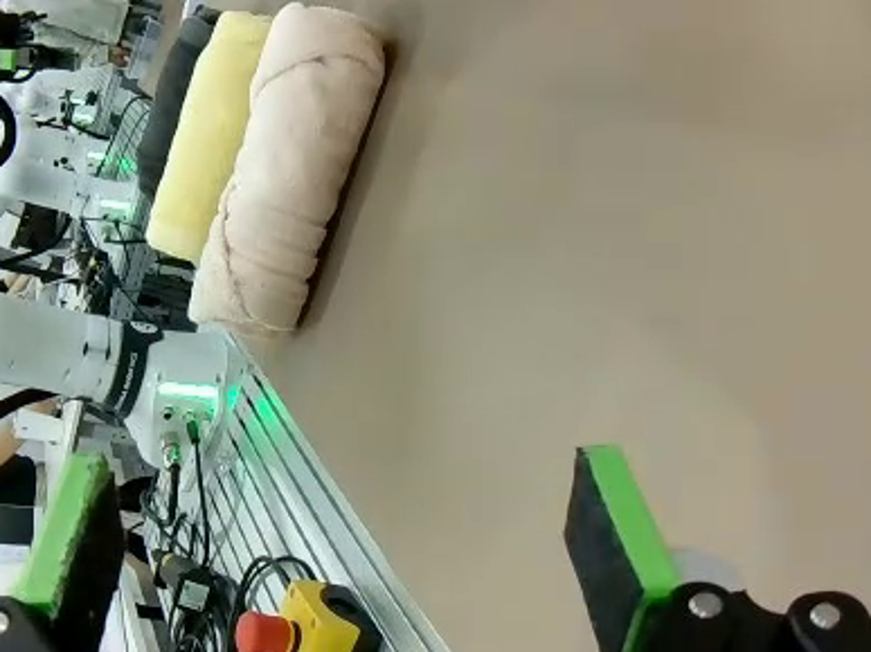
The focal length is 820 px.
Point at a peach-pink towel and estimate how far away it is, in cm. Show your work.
Location: (293, 165)
Opposite edges: (234, 333), (342, 11)
Size in pixels = √((342 − 234)² + (333 − 11)²) = 340 px
Actual size ≈ 21.3 cm
Distance = focal length × actual size ÷ size in pixels = 820 × 21.3 ÷ 340 = 51.4 cm
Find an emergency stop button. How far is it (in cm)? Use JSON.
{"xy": [286, 632], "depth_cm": 60.1}
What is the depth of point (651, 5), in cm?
30.5
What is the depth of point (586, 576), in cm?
13.2
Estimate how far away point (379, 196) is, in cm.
48.0
